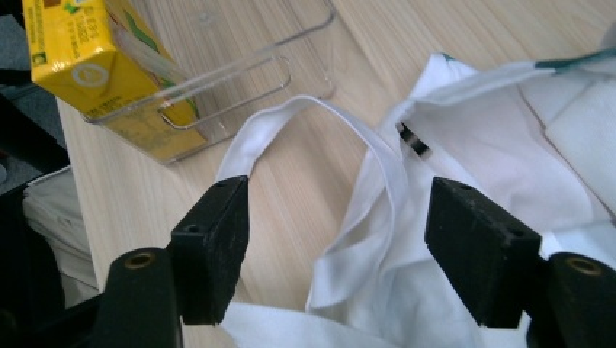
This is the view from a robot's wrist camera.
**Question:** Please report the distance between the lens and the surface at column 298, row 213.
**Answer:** 0.223 metres, roughly.

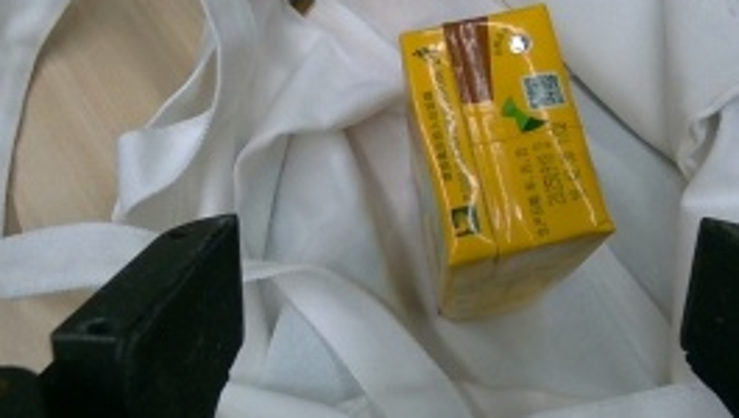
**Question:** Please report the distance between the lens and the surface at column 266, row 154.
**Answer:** 0.234 metres, roughly.

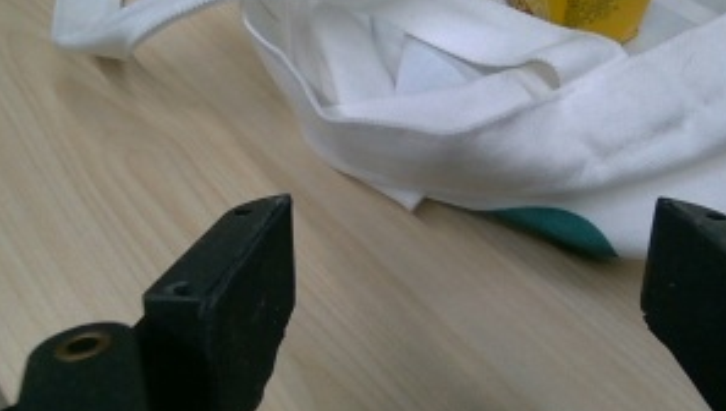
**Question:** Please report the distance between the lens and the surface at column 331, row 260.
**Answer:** 0.176 metres, roughly.

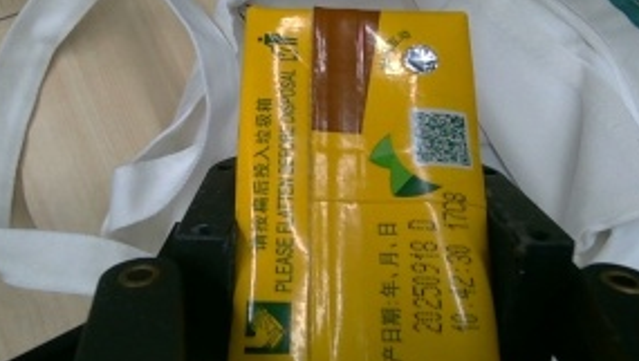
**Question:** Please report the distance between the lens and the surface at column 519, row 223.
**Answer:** 0.074 metres, roughly.

